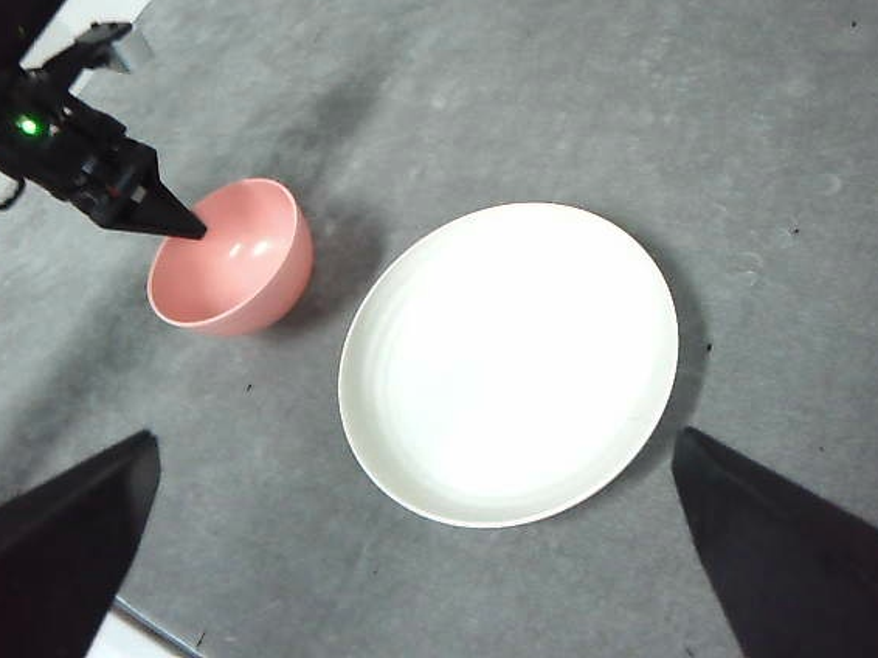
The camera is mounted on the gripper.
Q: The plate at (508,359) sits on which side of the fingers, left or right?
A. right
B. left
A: A
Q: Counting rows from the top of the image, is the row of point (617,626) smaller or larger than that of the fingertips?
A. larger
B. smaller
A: A
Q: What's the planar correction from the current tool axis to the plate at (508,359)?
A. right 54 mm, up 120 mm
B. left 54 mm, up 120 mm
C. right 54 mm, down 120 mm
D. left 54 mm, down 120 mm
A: C
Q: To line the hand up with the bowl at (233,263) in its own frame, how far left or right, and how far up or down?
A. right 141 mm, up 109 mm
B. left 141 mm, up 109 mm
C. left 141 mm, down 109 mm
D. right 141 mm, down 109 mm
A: C
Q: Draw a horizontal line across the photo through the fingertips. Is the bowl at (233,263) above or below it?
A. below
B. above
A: B
